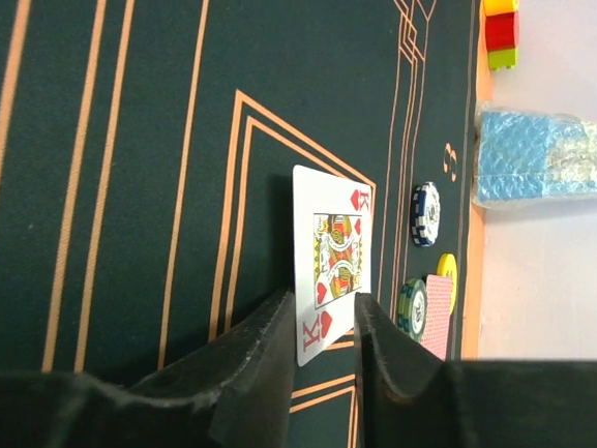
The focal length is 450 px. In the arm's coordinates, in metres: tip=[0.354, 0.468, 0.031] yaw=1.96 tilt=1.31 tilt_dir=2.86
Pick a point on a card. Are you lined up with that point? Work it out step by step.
Card: at (331, 199)
Going straight down, the gripper lands at: (314, 298)
Error right in the image ≈ 0.010 m
Error up in the image ≈ 0.035 m
Image right, in the arm's axes = (cos(yaw), sin(yaw)) = (cos(1.96), sin(1.96)) = (-0.379, 0.925)
Image up, in the arm's axes = (-sin(yaw), cos(yaw)) = (-0.925, -0.379)
Move = error right · image right + error up · image up = 0.010 · (-0.379, 0.925) + 0.035 · (-0.925, -0.379) = (-0.036, -0.004) m
Target = tip + move = (0.354, 0.468) + (-0.036, -0.004) = (0.318, 0.464) m
Distance to move = √((-0.036)² + (-0.004)²) = 0.036 m
Lined up (within 0.02 m)? 0.036 ≥ 0.02, so no
